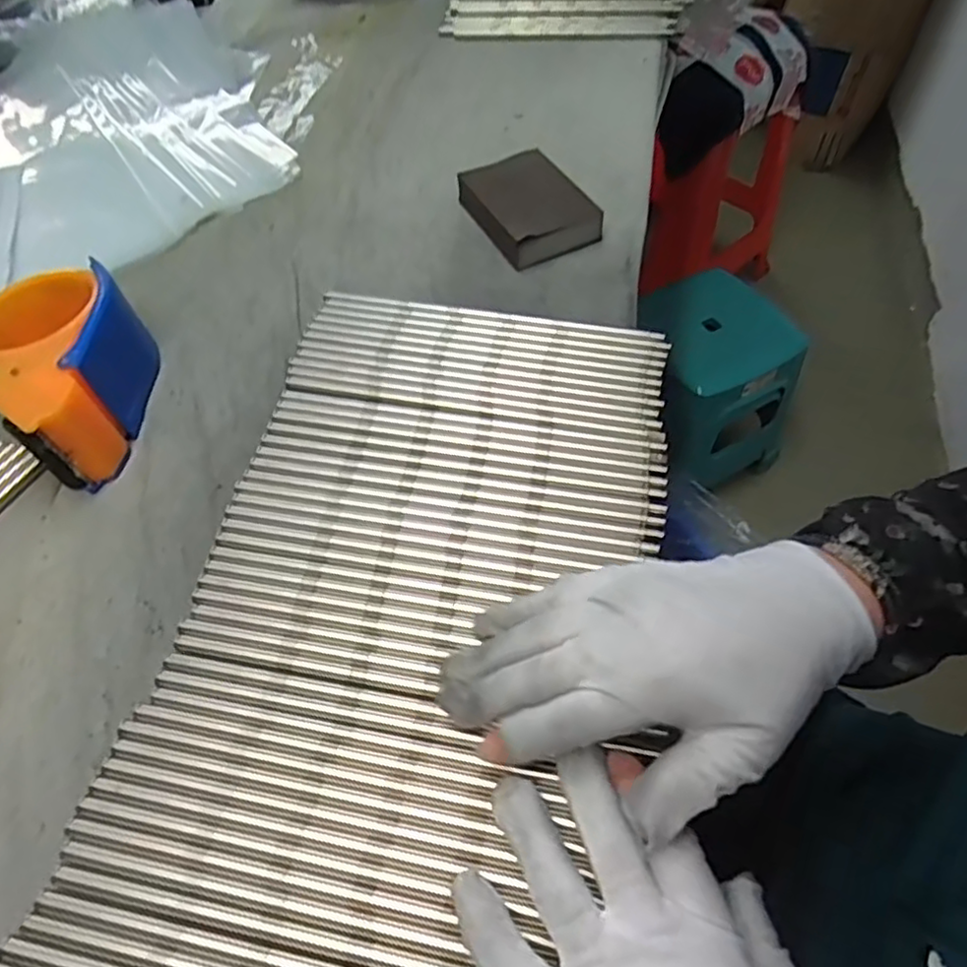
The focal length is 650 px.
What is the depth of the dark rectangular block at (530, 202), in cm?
47.0
